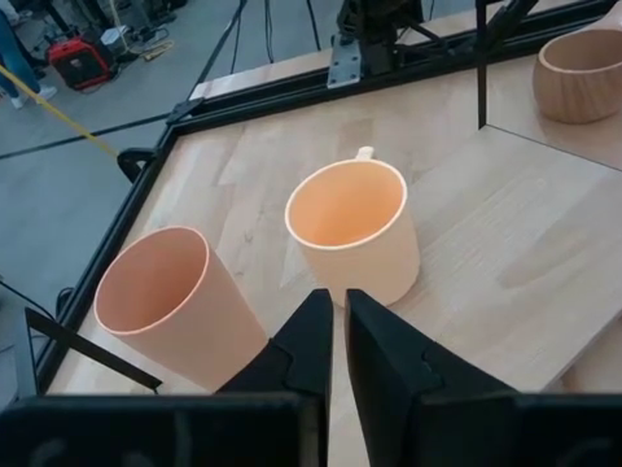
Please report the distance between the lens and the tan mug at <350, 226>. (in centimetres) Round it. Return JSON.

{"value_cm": 34}

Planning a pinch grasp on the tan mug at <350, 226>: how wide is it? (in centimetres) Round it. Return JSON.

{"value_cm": 7}

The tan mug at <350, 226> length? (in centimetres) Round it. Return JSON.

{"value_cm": 11}

